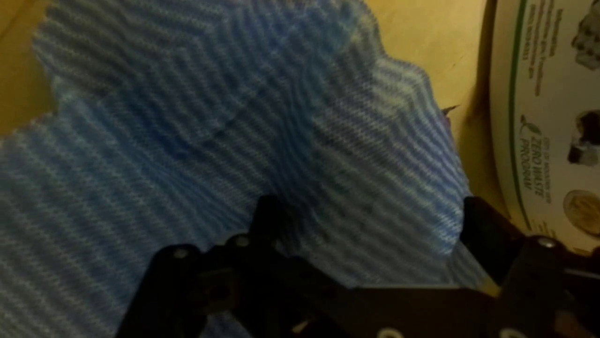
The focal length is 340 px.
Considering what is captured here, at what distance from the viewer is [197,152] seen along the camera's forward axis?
0.14 metres

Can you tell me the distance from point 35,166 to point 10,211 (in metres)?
0.02

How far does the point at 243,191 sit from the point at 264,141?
0.95 inches

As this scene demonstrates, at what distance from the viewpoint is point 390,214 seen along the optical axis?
13.7 centimetres

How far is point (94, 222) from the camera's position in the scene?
5.07 inches

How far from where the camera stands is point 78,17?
0.401ft

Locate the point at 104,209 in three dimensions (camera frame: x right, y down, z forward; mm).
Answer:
(-75, 14, 130)

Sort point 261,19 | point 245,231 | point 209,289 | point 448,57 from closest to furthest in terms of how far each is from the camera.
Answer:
point 209,289 < point 261,19 < point 245,231 < point 448,57

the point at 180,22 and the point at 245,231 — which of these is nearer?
the point at 180,22

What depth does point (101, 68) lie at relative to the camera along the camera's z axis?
0.13m

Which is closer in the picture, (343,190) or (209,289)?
(209,289)

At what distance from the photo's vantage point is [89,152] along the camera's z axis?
0.13m

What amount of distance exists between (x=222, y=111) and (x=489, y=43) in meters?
0.15

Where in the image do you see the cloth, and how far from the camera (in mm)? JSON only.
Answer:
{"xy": [365, 141], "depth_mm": 136}

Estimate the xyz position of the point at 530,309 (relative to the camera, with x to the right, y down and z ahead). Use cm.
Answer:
(5.2, 3.1, 7.8)

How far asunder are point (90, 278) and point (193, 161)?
0.06 meters

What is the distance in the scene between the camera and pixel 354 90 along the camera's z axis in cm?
13.5

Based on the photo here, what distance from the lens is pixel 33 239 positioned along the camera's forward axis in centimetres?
12.3
